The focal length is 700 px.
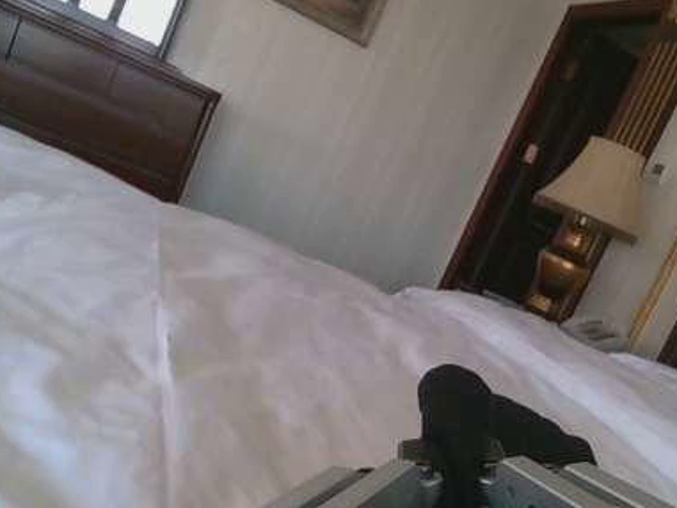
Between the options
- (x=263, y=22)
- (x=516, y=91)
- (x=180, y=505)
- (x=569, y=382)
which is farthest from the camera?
(x=516, y=91)

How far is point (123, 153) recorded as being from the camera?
2911 millimetres

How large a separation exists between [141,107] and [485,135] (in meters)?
1.862

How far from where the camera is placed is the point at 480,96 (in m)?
3.790

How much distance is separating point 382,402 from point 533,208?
324.8 centimetres

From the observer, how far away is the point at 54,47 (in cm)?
276.5

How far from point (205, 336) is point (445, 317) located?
3.384ft

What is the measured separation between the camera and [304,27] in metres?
3.464

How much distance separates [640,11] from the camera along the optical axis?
3194mm

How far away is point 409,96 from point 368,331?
9.030 feet

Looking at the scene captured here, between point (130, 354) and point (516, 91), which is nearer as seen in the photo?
point (130, 354)

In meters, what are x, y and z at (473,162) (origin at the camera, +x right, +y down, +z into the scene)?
(0.755, -0.507, 3.878)

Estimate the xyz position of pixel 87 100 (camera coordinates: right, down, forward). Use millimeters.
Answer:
(-956, -589, 2835)

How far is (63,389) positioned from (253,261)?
70.0 cm

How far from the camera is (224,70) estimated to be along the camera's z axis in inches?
134.51

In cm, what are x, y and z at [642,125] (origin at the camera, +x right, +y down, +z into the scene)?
(128.1, -54.4, 287.2)

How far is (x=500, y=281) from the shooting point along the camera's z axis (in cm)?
393.0

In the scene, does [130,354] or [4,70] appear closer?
[130,354]

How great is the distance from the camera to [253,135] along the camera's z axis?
11.569ft

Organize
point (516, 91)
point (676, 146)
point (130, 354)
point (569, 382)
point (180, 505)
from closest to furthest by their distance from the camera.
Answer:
point (180, 505)
point (130, 354)
point (569, 382)
point (676, 146)
point (516, 91)

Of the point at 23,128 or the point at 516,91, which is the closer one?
the point at 23,128

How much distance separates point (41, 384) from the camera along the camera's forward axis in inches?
20.74

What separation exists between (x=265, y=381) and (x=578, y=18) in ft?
11.438
